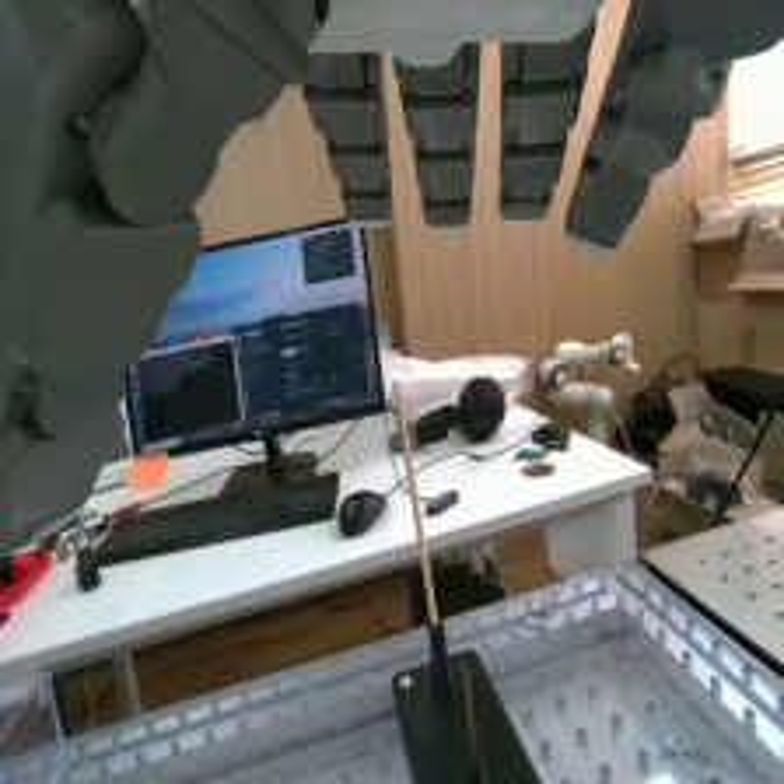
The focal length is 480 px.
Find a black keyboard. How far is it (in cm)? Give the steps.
Pixel: (173, 530)
Endpoints: (100, 544), (333, 496)
Apparent size = √((333 - 100)² + (544 - 496)²) = 238 px
Physical size ≈ 42.9 cm
Distance = focal length × physical size / apparent size = 480 × 42.9 / 238 = 86.5 cm
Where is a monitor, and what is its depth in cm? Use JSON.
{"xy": [271, 337], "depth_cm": 102.3}
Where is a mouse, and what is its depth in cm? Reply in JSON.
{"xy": [358, 512], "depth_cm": 76.4}
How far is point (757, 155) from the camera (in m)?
2.820
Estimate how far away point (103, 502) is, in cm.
113.9
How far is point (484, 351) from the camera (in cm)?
272.9
